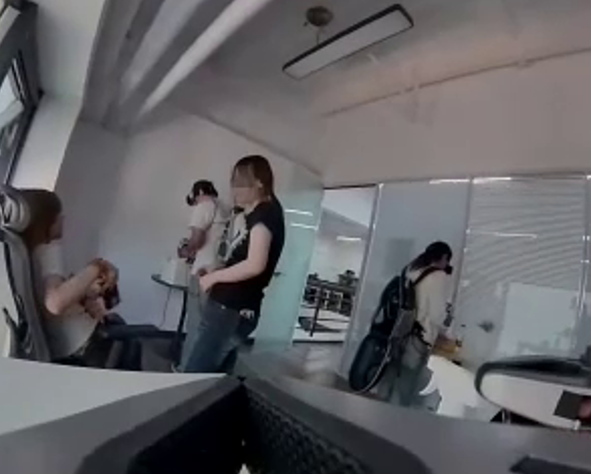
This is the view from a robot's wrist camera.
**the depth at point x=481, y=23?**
Estimated at 2.24 metres.

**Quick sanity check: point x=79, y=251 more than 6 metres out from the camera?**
no

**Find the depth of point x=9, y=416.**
Estimated at 0.30 metres.

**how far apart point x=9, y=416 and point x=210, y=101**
The distance is about 3.55 metres.

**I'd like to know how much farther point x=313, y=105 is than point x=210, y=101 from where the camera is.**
1.01 metres farther.

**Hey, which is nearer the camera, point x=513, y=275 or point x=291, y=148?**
Point x=513, y=275 is nearer.

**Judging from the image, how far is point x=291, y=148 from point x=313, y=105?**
roughly 0.79 metres

